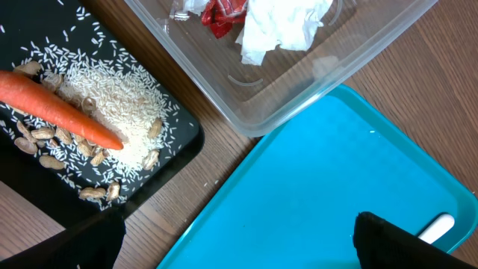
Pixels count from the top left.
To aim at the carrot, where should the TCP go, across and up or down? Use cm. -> Left: 20.2 cm and up: 0.8 cm
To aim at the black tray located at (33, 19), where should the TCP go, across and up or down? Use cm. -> Left: 20.3 cm and up: 7.0 cm
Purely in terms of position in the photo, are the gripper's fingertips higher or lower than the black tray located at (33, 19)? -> Lower
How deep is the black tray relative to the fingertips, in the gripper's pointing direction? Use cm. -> ~19.2 cm
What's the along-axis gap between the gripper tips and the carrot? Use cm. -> ~14.9 cm
